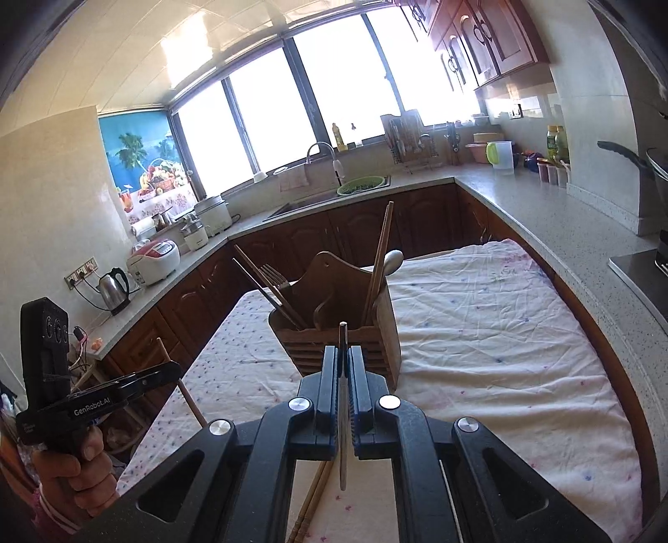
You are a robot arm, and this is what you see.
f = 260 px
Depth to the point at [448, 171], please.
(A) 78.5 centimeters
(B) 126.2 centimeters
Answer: B
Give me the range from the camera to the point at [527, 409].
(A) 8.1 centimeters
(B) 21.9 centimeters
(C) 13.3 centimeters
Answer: B
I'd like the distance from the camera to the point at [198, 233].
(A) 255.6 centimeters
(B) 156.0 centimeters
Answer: B
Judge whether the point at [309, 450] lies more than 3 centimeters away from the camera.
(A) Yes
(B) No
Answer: A
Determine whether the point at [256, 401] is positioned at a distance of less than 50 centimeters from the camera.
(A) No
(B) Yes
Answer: B
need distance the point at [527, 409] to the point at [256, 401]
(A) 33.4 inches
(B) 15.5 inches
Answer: B
